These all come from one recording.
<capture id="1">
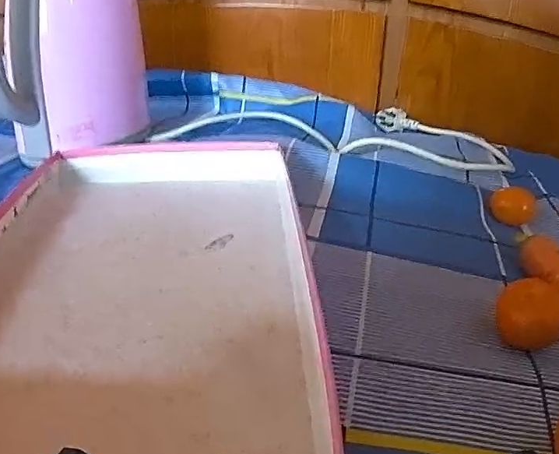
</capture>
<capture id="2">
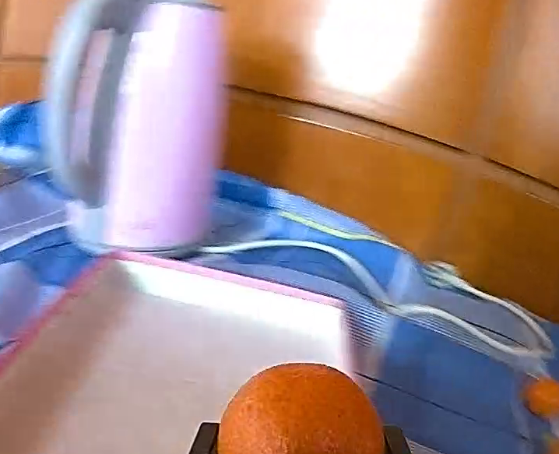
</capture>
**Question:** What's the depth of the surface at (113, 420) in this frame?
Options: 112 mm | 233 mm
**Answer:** 233 mm

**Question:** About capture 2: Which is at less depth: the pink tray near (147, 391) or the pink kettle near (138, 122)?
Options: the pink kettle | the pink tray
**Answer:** the pink tray

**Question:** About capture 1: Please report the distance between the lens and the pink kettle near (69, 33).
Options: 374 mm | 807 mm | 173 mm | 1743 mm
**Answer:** 374 mm

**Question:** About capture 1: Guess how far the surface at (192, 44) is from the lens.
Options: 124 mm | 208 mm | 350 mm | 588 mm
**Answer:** 588 mm

